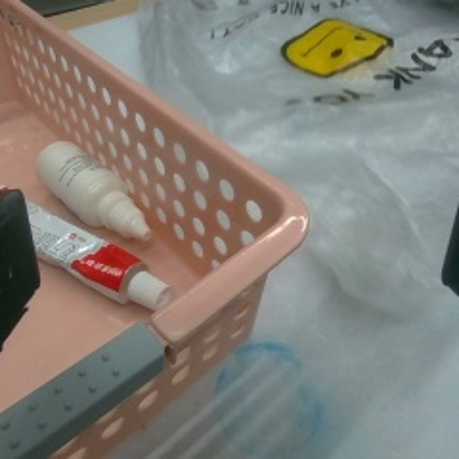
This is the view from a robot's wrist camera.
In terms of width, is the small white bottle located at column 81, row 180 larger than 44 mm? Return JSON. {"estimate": false}
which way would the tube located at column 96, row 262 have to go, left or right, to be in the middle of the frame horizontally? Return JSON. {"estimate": "right"}
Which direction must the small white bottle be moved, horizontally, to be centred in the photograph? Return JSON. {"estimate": "right"}
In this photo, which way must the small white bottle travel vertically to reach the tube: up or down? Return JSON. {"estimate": "down"}
